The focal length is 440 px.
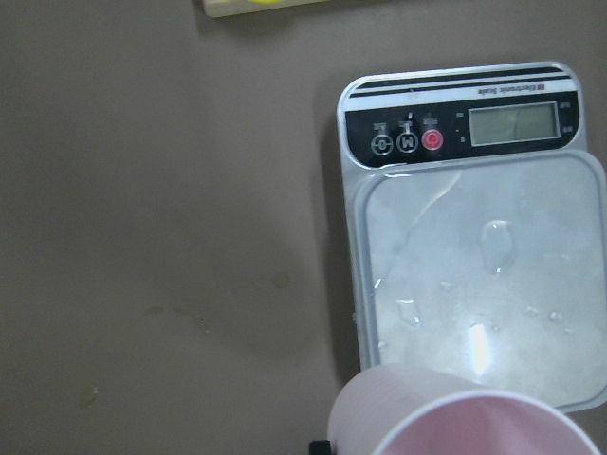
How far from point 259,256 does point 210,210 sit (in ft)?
0.126

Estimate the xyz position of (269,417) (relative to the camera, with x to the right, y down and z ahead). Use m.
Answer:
(-0.020, 0.111, 0.260)

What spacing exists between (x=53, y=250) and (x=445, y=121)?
9.00 inches

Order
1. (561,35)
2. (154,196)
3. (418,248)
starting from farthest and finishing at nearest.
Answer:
(561,35), (154,196), (418,248)

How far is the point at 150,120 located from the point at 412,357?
192mm

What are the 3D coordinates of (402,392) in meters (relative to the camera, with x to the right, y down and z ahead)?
(0.036, 0.060, 0.162)

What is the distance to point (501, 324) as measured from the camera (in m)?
0.234

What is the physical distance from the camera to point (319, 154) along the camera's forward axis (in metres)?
0.258

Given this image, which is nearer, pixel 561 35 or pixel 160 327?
pixel 160 327

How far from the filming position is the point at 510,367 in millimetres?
235

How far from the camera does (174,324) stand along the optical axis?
253 mm

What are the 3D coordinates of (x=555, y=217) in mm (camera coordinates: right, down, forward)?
(135, -7, 237)

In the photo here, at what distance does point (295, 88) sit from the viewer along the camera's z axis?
0.256 m

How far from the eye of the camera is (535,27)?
0.272 m

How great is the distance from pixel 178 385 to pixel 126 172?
12.5 cm

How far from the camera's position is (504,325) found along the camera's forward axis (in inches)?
9.21

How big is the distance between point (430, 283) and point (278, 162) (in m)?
0.108

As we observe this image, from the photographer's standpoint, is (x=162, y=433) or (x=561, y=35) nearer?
(x=162, y=433)

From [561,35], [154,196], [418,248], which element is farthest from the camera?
[561,35]

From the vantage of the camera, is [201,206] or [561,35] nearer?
[201,206]

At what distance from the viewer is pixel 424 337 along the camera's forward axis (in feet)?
0.753

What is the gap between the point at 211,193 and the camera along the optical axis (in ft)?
0.829

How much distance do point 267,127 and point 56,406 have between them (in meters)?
0.197
